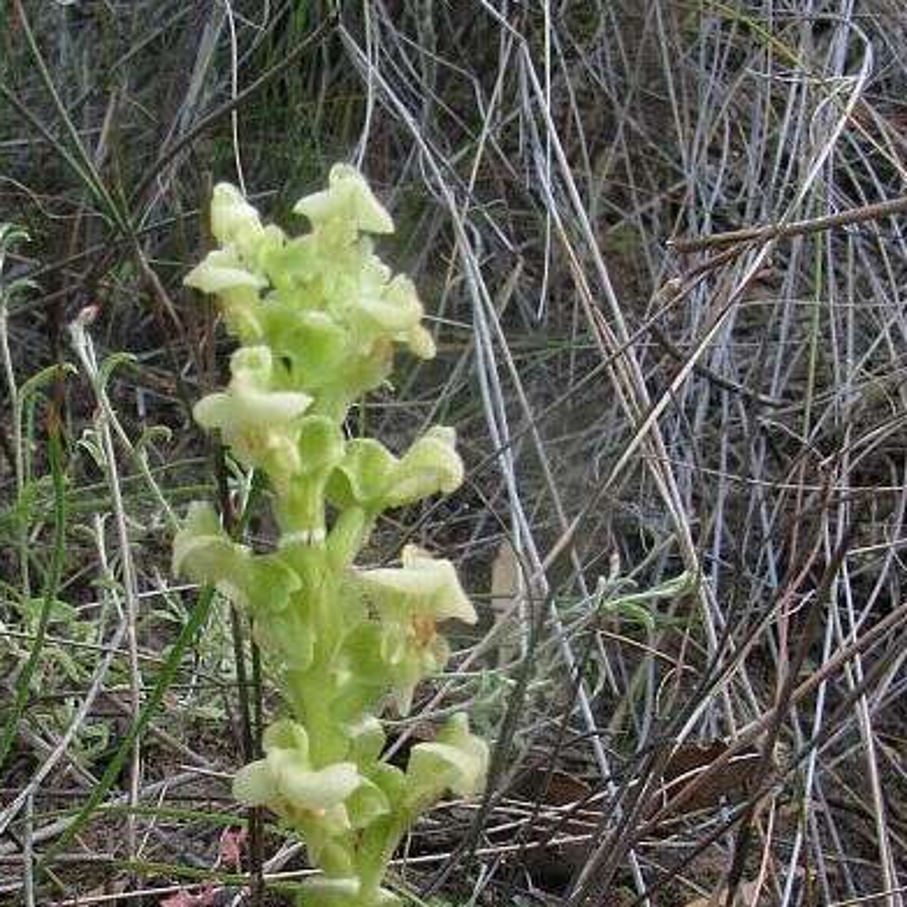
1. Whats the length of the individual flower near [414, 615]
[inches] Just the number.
0.9
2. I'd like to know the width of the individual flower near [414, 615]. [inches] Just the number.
0.5
